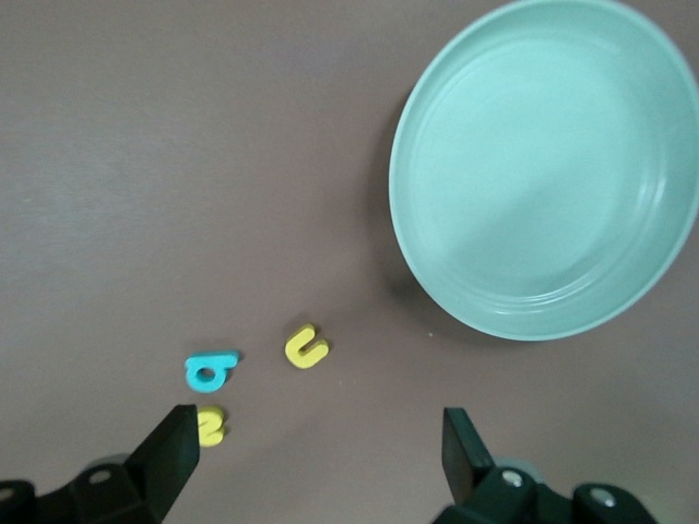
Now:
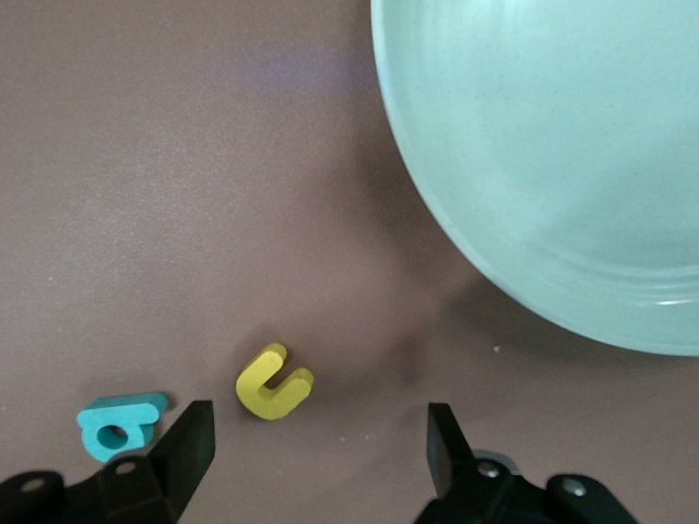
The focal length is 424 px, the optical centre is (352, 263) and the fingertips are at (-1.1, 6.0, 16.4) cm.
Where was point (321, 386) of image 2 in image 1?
[332, 349]
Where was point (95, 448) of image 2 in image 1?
[193, 381]
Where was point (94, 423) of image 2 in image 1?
[195, 365]
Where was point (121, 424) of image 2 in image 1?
[213, 367]
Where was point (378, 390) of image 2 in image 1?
[363, 353]
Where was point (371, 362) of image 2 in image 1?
[360, 337]
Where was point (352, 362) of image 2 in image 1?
[350, 337]
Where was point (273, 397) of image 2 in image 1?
[306, 355]
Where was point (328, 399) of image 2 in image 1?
[335, 357]
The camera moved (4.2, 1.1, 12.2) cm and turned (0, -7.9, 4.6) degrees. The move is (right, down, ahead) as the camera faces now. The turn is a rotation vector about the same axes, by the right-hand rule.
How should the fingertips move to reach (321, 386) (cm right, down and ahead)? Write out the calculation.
Match in image 1: (332, 349)
Lens distortion: small
Without the rotation = (332, 349) rotated by (0, 7.9, -4.6) degrees = (398, 348)
Shift in x = 398 − 321 = 77 px
Pixels from centre = 398 − 352 = 46 px
Depth = (focal length × move right − pixels from centre × move ahead) / shift = (424 × 4.2 − 46 × 12.2) / 77 = (1780.8 − 561.2) / 77 = 1219.6 / 77 = 15.8 cm
Right of the camera = (x − centre x) × depth / focal length = (321 − 352) × 15.8 / 424 = -1.2 cm
Down from the camera = (y − centre y) × depth / focal length = (386 − 263) × 15.8 / 424 = 4.6 cm
Offset = (right, down, depth) − fingertips = (-1.2, 4.6, 15.8) − (-1.1, 6.0, 16.4) = (-0.1, -1.4, -0.6) cm
If I closed now, would that point be between the fingertips? maybe
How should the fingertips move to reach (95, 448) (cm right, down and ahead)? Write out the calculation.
Match in image 1: (193, 381)
Lens distortion: small
Without the rotation = (193, 381) rotated by (0, 7.9, -4.6) degrees = (266, 386)
Shift in x = 266 − 95 = 171 px
Pixels from centre = 266 − 352 = -86 px
Depth = (focal length × move right − pixels from centre × move ahead) / shift = (424 × 4.2 − (-86) × 12.2) / 171 = (1780.8 − (-1049.2)) / 171 = 2830 / 171 = 16.5 cm
Right of the camera = (x − centre x) × depth / focal length = (95 − 352) × 16.5 / 424 = -10.0 cm
Down from the camera = (y − centre y) × depth / focal length = (448 − 263) × 16.5 / 424 = 7.2 cm
Offset = (right, down, depth) − fingertips = (-10.0, 7.2, 16.5) − (-1.1, 6.0, 16.4) = (-8.9, 1.2, 0.1) cm
If I closed now, would that point be between the fingertips? no
